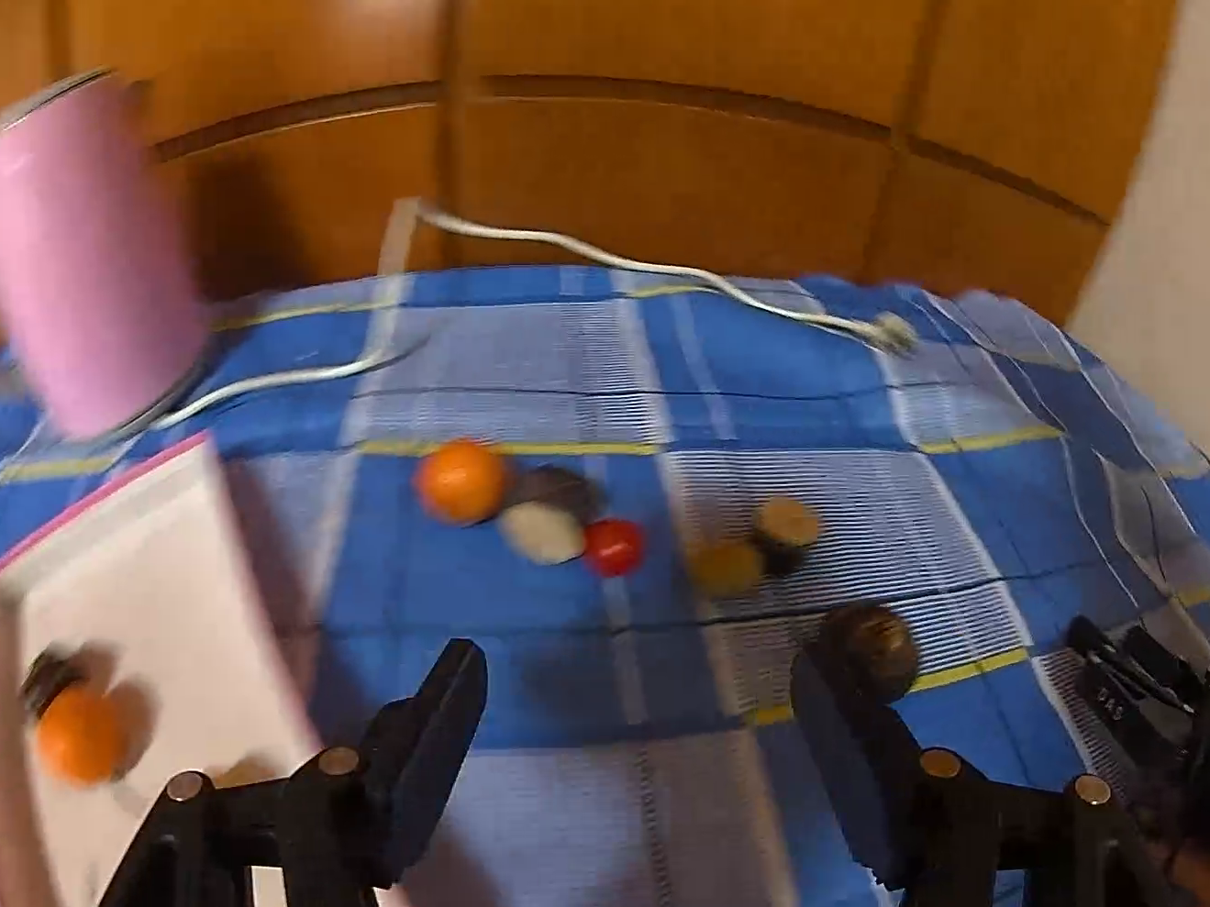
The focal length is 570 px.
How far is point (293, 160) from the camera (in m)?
0.324
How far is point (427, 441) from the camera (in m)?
0.283
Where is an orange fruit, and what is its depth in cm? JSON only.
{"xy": [460, 481], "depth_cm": 23.3}
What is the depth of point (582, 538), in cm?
23.6
